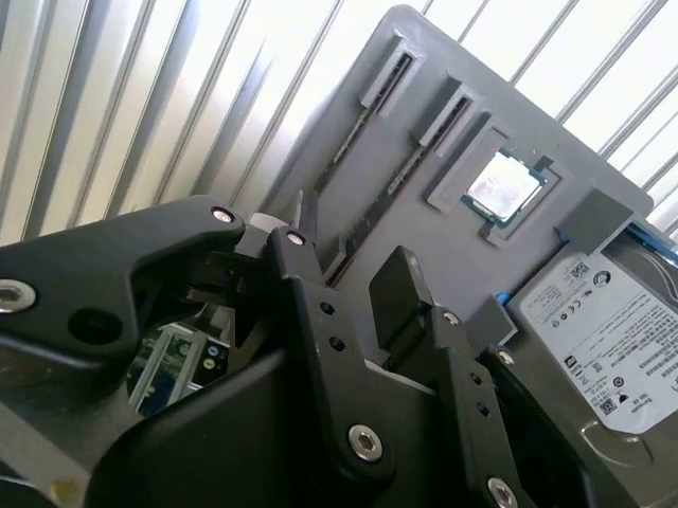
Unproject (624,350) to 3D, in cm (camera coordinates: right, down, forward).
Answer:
(14.2, 4.8, 20.5)

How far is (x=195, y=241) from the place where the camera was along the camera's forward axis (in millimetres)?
92

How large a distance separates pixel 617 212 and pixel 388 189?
0.127 m

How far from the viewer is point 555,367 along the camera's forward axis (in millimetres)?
233

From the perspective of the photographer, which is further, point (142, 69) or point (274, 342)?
point (142, 69)

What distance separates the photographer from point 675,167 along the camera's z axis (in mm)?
257

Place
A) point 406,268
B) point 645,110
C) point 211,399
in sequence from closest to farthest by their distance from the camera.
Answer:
point 211,399, point 406,268, point 645,110

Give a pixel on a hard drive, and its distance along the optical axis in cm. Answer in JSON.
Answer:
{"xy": [609, 339], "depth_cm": 21.4}

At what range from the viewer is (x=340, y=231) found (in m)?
0.261

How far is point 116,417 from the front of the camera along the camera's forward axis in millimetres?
61

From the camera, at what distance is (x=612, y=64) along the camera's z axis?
226 mm

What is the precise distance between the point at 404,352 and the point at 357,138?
13.1 centimetres

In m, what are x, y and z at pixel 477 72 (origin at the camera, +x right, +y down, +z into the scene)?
(0.073, -0.096, 0.220)

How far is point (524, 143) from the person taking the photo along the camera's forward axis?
9.36 inches

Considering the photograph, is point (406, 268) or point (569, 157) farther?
point (569, 157)

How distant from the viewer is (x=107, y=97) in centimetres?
22.5

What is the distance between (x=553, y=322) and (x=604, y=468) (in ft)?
0.572

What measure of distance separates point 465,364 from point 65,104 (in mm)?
244
